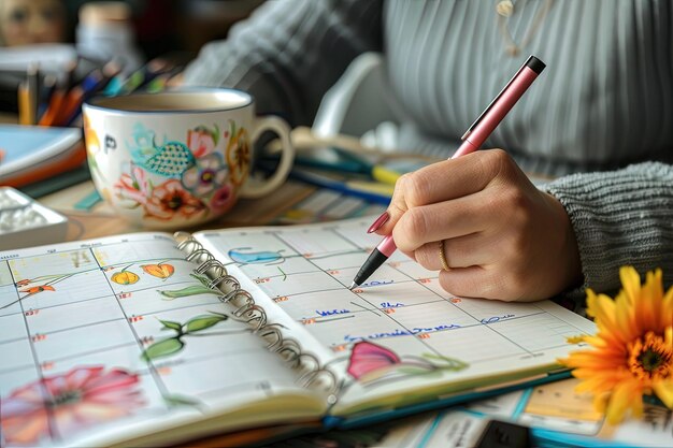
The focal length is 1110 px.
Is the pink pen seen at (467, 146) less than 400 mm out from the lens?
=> no
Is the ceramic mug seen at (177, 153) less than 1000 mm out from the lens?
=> yes
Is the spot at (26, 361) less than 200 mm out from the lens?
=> no
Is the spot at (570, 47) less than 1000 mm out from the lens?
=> yes
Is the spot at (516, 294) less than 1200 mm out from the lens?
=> yes
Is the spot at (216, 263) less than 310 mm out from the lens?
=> no
